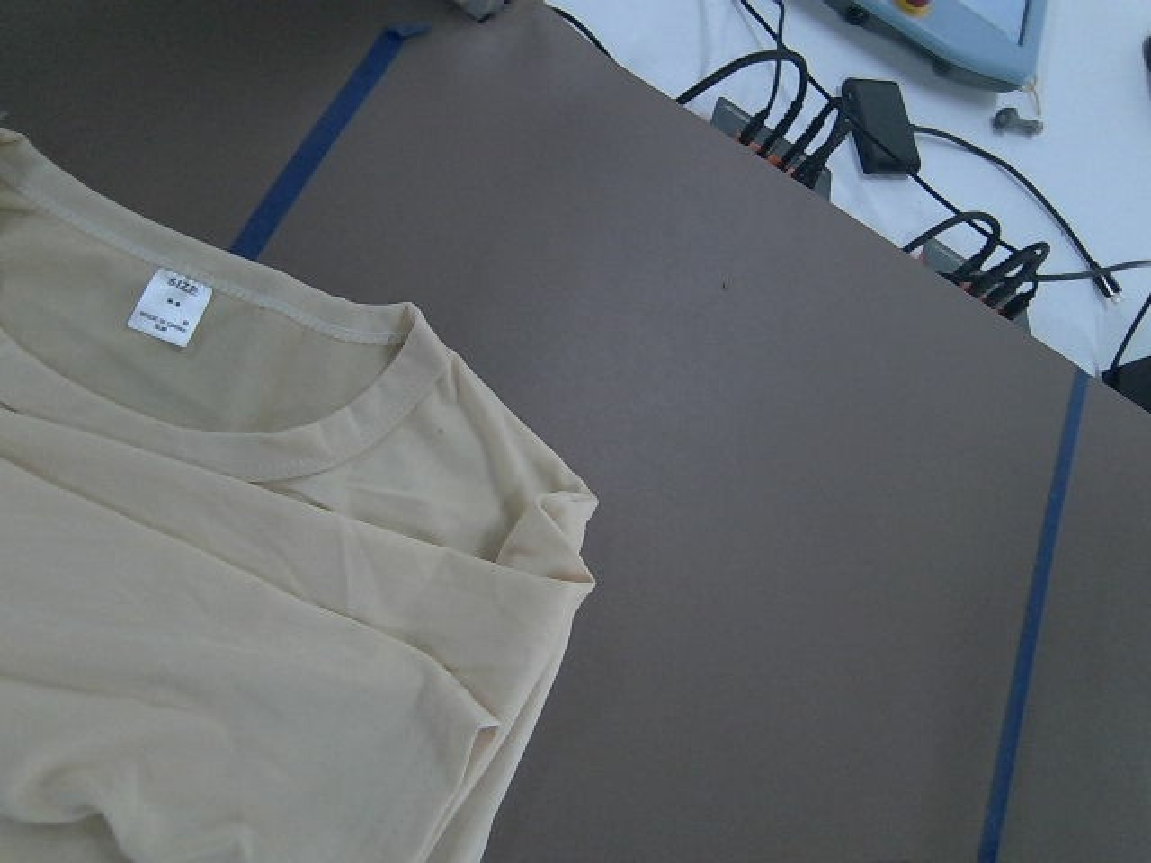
Would you say the label located at (x=173, y=301) is wider than 40 mm?
No.
How far is the label located at (x=173, y=301) from me, looking through this camera, in mm? Answer in a sentence.
It's about 304 mm away.
